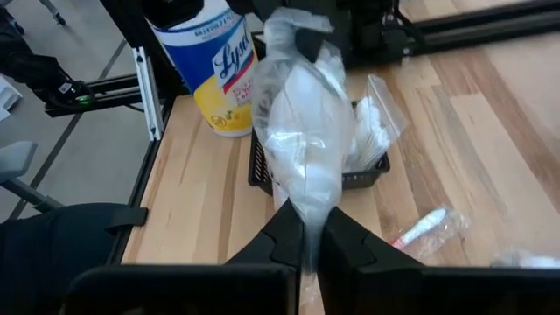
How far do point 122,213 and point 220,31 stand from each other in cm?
27.5

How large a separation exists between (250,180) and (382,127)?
157mm

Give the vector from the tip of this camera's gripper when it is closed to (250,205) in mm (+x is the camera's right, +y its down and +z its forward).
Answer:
(-49, 41, 259)

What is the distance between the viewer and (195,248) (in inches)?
13.69

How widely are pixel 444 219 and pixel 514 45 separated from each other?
339mm

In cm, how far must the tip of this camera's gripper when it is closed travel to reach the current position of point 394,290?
6.7

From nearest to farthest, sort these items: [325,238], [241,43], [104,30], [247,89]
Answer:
1. [325,238]
2. [241,43]
3. [247,89]
4. [104,30]

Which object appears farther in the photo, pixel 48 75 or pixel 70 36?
pixel 70 36

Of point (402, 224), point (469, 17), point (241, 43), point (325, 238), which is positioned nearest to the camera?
point (325, 238)

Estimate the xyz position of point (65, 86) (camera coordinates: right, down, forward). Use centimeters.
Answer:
(-42.9, -14.5, 56.0)

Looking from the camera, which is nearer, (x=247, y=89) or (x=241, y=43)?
(x=241, y=43)

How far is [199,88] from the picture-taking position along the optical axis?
371 mm

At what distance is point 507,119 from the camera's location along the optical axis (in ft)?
1.202

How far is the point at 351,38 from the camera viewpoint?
471 mm

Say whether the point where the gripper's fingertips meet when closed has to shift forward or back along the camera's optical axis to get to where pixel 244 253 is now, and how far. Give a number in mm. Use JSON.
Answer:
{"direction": "back", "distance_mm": 46}

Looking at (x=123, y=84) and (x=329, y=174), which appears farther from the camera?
(x=123, y=84)

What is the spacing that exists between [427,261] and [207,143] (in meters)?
0.338

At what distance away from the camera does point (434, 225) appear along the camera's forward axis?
303mm

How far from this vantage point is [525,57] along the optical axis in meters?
0.424

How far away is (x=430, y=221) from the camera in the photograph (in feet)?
1.001

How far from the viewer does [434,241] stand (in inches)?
11.62

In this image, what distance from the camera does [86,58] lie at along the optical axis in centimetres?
258.2

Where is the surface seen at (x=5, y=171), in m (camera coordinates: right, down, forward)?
(-0.628, 0.029, 0.643)

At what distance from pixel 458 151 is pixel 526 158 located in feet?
0.228

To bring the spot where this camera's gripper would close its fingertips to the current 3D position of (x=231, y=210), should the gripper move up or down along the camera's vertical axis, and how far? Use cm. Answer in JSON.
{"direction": "down", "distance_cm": 4.8}

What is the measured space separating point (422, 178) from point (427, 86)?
16.9 cm

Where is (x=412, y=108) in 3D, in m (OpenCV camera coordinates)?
(0.191, -0.073, 0.409)
